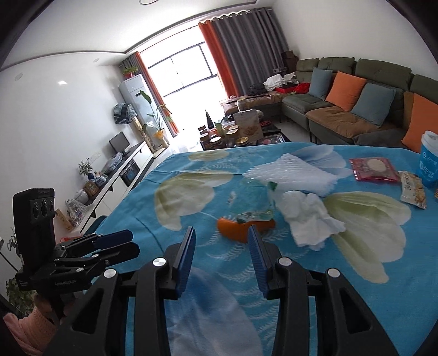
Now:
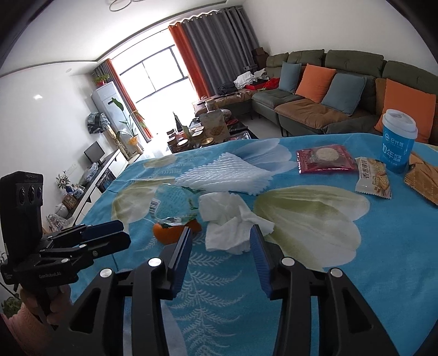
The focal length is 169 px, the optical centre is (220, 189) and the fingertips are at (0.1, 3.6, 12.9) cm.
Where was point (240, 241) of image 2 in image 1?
[323, 237]
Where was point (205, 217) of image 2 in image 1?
[287, 214]
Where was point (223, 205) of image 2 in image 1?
[305, 204]
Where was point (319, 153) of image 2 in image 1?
[370, 163]
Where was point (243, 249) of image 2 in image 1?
[321, 245]
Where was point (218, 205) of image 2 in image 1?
[300, 203]
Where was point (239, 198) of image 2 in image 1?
[317, 198]
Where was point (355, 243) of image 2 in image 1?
[402, 244]
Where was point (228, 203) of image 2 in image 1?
[311, 202]
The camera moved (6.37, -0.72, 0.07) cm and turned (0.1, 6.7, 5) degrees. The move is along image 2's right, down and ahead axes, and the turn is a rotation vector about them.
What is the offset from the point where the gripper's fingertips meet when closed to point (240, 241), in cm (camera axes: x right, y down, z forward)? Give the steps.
Same point in image 1: (323, 237)
Lens distortion: too large to triangulate
Depth by eye ≈ 14.2 cm
Right of the camera = (x - centre x) × depth / focal length = (240 - 220) × 14.2 / 169 = 1.7 cm
Down from the camera = (y - centre y) × depth / focal length = (241 - 189) × 14.2 / 169 = 4.4 cm
Offset = (right, down, depth) - fingertips = (1.7, 4.4, 14.2) - (0.1, 3.6, 12.9) = (1.6, 0.8, 1.3) cm
Between the fingers? maybe
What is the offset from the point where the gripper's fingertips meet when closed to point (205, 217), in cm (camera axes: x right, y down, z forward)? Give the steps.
Same point in image 1: (287, 214)
Lens distortion: small
Corrected for the turn = (287, 214) rotated by (-0.1, -6.7, -5) degrees = (267, 208)
Disparity in x = 267 - 205 = 62 px
Pixels from centre = 267 - 220 = 47 px
Depth = (focal length × move right - pixels from centre × move ahead) / disparity = (169 × 6.37 - 47 × 0.07) / 62 = (1076.53 - 3.29) / 62 = 1073.24 / 62 = 17.3 cm
Right of the camera = (x - centre x) × depth / focal length = (205 - 220) × 17.3 / 169 = -1.5 cm
Down from the camera = (y - centre y) × depth / focal length = (217 - 189) × 17.3 / 169 = 2.9 cm
Offset = (right, down, depth) - fingertips = (-1.5, 2.9, 17.3) - (0.1, 3.6, 12.9) = (-1.6, -0.7, 4.4) cm
Between the fingers? no
